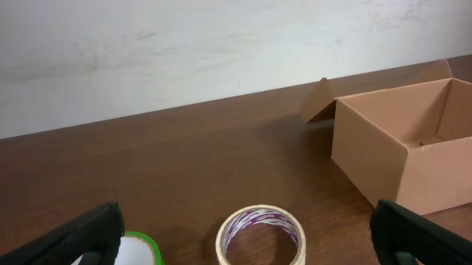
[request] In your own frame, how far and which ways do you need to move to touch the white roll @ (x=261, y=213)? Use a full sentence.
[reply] The TCP reaches the white roll @ (x=261, y=213) after a tool-frame translation of 13 millimetres right, 152 millimetres down and 149 millimetres forward.
